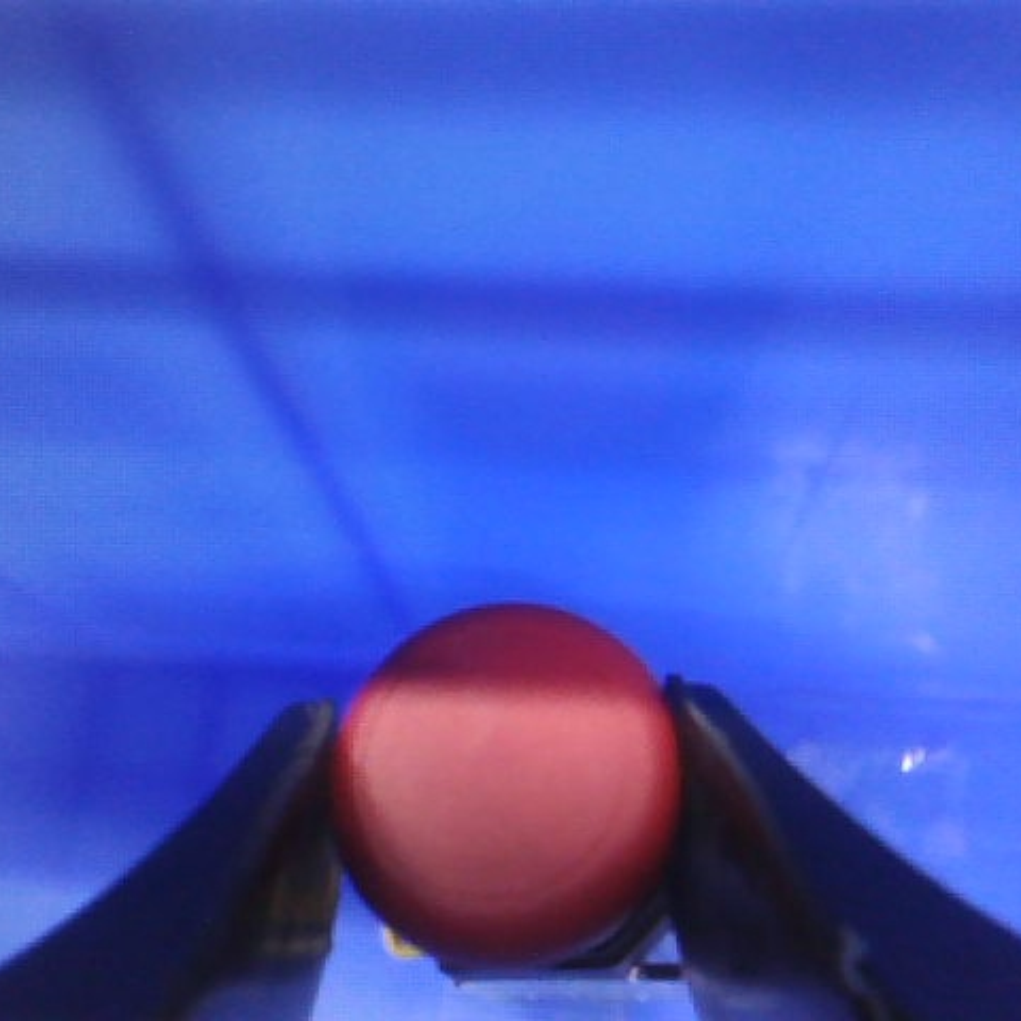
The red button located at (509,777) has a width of 3 centimeters.
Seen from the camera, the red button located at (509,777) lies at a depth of 10 centimeters.
